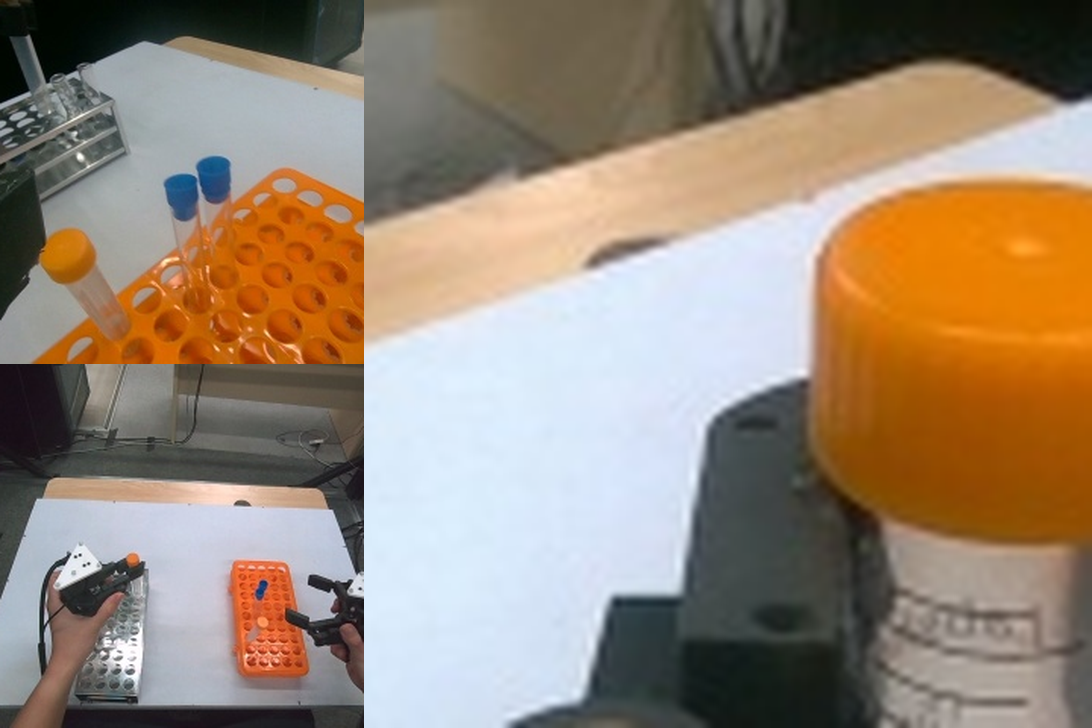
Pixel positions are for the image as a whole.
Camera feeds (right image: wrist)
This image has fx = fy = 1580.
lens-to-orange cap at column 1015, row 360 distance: 8 centimeters.
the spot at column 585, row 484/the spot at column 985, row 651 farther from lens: The spot at column 585, row 484.
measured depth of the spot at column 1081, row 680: 9 centimeters.
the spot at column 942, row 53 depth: 154 centimeters.
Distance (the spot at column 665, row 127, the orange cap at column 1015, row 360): 189 centimeters.
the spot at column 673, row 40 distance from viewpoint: 191 centimeters.
